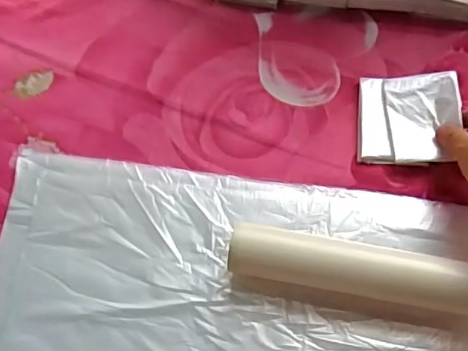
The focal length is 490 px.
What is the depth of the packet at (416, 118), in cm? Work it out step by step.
Endpoints: (358, 118), (462, 118)
Actual size ≈ 9.1 cm
Apparent size = 462 - 358 = 104 px
Distance from the camera = focal length · actual size / apparent size = 490 · 9.1 / 104 = 42.9 cm
